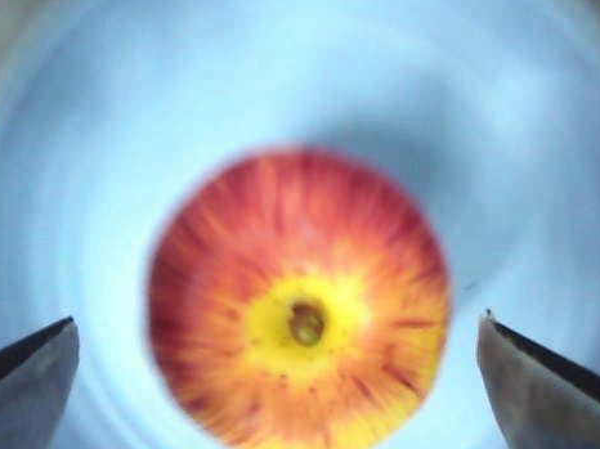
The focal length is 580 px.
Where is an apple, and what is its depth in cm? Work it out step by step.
Pixel: (300, 308)
Endpoints: (191, 198), (409, 416)
Span in pixels = sqrt((409 - 191)**2 + (416 - 198)**2) = 308 px
Actual span ~ 6.3 cm
Depth = focal length * actual span / span in pixels = 580 * 6.3 / 308 = 11.9 cm
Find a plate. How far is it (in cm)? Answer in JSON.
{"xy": [97, 84], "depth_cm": 19.1}
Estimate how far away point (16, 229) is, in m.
0.20
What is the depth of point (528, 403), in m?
0.11
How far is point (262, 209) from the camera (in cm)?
11.6
